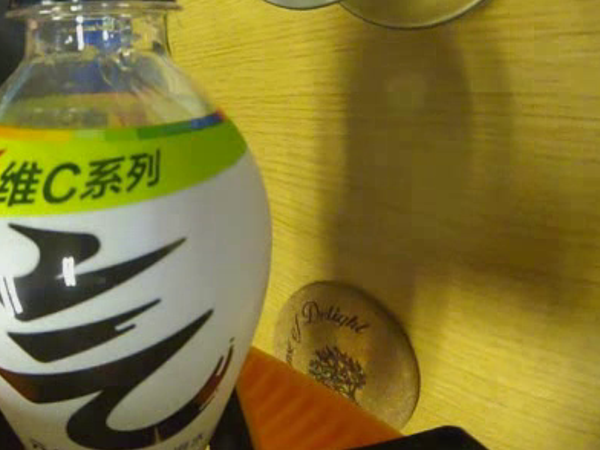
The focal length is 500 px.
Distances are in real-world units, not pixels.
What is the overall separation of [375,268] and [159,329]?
149 millimetres

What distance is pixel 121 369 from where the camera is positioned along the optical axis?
7.6 cm

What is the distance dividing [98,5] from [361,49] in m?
0.14

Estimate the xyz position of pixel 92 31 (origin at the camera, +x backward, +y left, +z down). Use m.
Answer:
(-0.075, 0.036, -0.039)

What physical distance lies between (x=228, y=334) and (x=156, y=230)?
2.9 cm

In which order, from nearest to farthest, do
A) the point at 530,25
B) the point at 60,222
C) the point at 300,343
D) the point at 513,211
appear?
1. the point at 60,222
2. the point at 530,25
3. the point at 513,211
4. the point at 300,343

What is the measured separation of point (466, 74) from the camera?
15.8 centimetres

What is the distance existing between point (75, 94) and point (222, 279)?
0.04 metres

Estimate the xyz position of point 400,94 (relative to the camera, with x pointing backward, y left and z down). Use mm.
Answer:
(-184, -41, -55)

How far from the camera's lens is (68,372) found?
7.3 centimetres

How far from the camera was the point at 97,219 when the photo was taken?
67 millimetres

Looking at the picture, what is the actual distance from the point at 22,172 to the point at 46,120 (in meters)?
0.01

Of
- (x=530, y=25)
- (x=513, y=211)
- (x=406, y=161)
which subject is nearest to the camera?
(x=530, y=25)

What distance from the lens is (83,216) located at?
6.7 cm

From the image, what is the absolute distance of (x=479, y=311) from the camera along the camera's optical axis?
6.91 inches

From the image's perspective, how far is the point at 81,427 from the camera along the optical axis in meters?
0.08

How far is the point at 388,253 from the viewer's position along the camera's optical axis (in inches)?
8.18

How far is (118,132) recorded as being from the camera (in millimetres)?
72

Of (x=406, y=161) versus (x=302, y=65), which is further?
(x=302, y=65)

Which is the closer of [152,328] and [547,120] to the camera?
[152,328]

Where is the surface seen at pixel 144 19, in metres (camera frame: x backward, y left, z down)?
(-0.080, 0.027, -0.043)

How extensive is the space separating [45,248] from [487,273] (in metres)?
0.15

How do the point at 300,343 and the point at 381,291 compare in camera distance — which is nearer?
the point at 381,291
